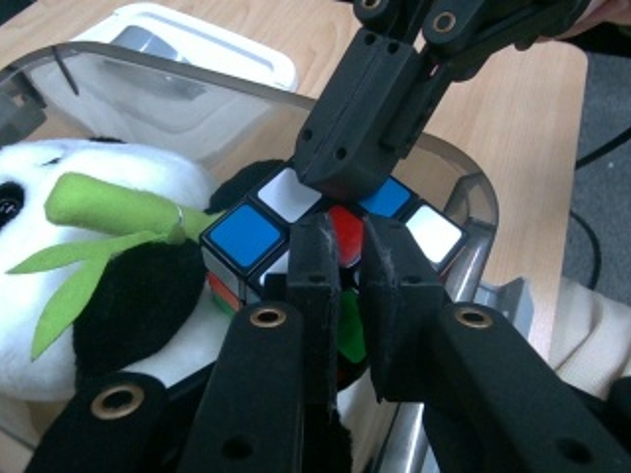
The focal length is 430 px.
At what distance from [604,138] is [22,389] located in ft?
4.77

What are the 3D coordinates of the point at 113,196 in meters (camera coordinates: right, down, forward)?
(-0.060, -0.012, 0.126)

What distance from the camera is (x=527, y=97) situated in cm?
37.0

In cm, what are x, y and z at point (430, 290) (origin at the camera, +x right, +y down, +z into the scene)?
(2.0, 0.9, 7.3)

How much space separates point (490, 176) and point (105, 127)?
0.26 meters

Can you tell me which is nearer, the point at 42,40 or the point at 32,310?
the point at 32,310

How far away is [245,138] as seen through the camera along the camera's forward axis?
20.1 centimetres

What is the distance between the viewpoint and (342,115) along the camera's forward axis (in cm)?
11.2

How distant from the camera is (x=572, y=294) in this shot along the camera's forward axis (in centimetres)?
35.2

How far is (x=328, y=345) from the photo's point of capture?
76 millimetres

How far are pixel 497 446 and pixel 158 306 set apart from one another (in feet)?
0.37

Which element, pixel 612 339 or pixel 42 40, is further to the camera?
pixel 42 40

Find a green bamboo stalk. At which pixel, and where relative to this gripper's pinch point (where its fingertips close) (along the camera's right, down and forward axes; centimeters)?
(113,209), offset (-6.8, -1.5, 1.4)

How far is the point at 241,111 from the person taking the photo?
0.640 ft

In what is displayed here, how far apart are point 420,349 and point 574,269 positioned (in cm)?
110.1

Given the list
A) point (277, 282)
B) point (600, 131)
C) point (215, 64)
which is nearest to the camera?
point (277, 282)

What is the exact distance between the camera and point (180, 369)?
0.13 m

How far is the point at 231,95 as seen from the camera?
7.58 inches
